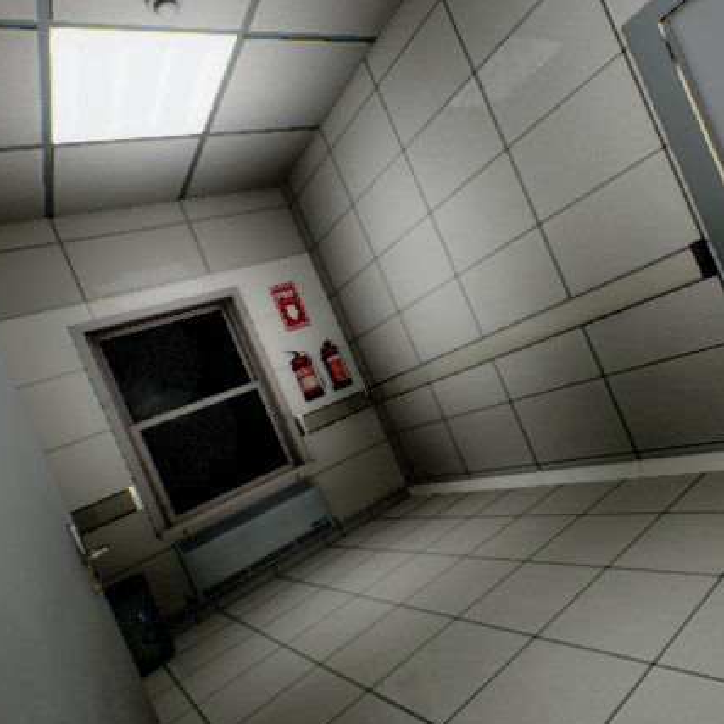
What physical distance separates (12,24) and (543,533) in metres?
3.62

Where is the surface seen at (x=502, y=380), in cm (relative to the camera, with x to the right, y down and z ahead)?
(102, 14, 380)

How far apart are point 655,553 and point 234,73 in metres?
3.62

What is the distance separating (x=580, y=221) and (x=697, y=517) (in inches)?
64.6

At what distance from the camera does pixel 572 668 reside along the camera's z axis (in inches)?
66.8

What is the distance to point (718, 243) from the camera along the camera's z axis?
2354mm

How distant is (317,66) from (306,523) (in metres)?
3.49

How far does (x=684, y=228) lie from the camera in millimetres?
2485

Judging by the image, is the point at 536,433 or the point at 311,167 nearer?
the point at 536,433

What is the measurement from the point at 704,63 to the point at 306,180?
3.49 meters

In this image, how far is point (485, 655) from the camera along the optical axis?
2003 millimetres

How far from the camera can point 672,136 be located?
7.84 ft

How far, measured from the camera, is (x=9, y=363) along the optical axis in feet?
13.5

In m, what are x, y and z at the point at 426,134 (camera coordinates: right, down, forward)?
(0.45, -1.53, 3.69)

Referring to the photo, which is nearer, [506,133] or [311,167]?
[506,133]

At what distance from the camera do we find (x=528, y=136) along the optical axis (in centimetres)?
304

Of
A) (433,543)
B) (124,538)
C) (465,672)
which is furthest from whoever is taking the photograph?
(124,538)

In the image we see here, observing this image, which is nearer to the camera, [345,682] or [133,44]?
[345,682]

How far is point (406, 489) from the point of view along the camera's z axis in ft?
17.3

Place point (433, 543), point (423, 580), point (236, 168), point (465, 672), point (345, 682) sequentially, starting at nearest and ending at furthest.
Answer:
point (465, 672)
point (345, 682)
point (423, 580)
point (433, 543)
point (236, 168)

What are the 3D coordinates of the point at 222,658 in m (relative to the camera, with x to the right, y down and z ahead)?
(-0.80, 1.74, 3.23)

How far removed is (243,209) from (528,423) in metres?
3.31

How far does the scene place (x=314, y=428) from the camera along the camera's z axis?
16.3 ft
